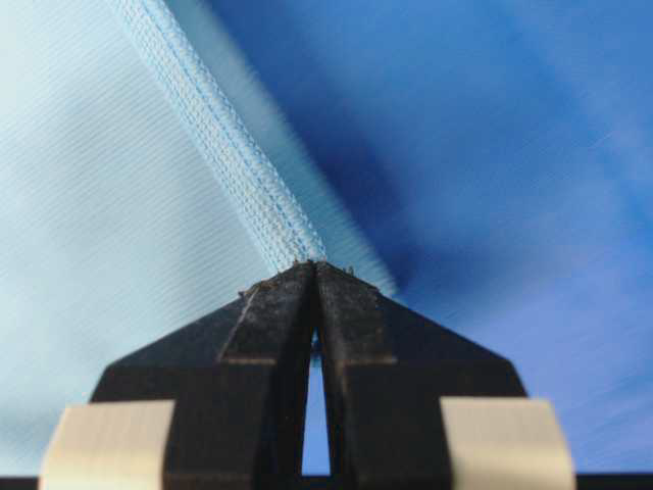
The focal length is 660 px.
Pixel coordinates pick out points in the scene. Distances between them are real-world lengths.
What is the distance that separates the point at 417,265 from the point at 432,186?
2.3 centimetres

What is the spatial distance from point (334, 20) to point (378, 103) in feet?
0.087

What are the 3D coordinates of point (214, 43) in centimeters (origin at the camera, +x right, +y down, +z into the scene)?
(-3.1, -6.1, 19.0)

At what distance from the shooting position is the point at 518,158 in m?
0.185

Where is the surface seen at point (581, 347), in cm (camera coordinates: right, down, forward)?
(7.3, 2.6, 18.6)

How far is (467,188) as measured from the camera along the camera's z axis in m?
0.187

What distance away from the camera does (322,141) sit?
190 mm

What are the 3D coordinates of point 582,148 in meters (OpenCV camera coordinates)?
(0.072, -0.029, 0.183)

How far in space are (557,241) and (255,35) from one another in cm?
10.3

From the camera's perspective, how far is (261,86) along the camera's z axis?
0.190 meters

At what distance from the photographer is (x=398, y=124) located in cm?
18.8

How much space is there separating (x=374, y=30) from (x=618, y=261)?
0.094 metres

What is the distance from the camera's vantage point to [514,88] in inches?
7.25

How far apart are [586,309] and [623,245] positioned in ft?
0.067

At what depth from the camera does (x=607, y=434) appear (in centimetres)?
18.8

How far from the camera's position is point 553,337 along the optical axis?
18.7cm

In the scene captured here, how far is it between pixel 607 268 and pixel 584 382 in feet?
0.107

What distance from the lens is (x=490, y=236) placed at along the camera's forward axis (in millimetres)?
187
